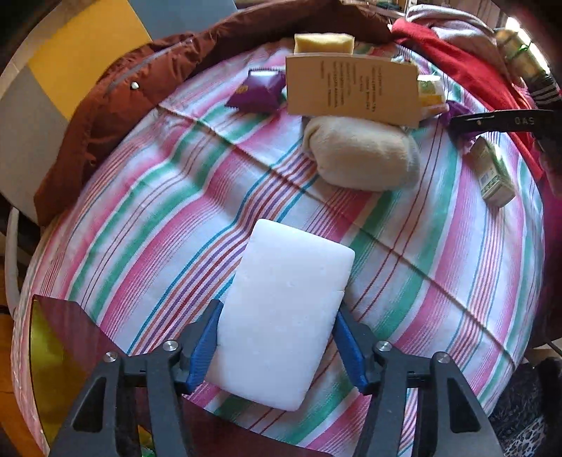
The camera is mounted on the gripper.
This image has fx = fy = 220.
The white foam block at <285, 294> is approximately 0.056 metres in width.
